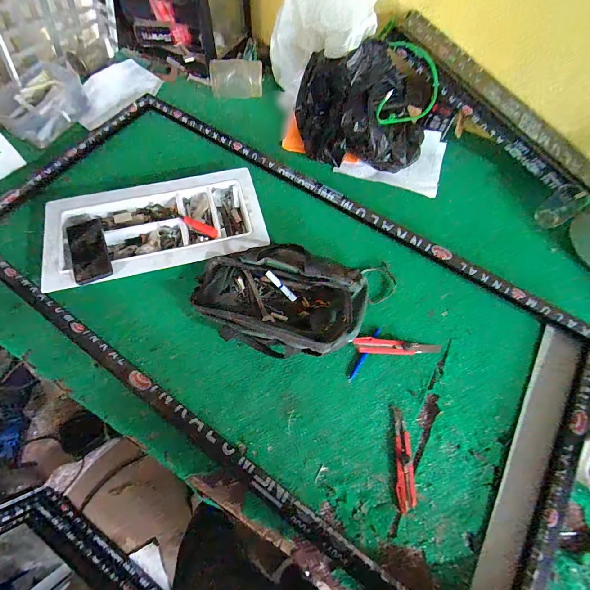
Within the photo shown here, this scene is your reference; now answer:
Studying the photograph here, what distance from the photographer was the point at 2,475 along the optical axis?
3.362ft

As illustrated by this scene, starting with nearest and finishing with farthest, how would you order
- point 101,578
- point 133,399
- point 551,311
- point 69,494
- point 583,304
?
point 133,399 → point 551,311 → point 583,304 → point 101,578 → point 69,494

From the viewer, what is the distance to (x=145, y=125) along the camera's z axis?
3.031 feet

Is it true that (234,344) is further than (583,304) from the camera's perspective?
No

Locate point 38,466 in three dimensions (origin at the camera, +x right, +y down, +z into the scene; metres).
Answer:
(-0.902, 0.601, 1.060)

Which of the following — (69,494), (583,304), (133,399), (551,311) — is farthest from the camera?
(69,494)

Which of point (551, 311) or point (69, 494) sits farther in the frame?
point (69, 494)

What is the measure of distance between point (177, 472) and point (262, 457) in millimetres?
158

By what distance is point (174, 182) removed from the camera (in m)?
0.826

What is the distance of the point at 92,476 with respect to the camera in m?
1.069

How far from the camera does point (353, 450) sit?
598mm

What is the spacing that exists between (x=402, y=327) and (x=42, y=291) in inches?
31.05

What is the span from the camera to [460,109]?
34.00 inches

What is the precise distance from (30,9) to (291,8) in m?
0.734

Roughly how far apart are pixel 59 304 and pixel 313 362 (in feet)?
1.841

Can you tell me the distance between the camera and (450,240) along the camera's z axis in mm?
1244

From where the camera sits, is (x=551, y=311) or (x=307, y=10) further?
(x=307, y=10)

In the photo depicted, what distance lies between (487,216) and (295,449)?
0.944 meters

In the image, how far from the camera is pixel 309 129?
0.893m

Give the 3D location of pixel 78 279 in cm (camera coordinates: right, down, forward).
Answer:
(-46.8, -3.3, 66.4)

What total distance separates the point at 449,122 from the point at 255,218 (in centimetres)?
62.4

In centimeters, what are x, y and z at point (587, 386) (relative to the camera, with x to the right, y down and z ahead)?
(58.3, 18.5, 64.4)

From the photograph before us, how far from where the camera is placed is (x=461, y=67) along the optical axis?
2.746 feet
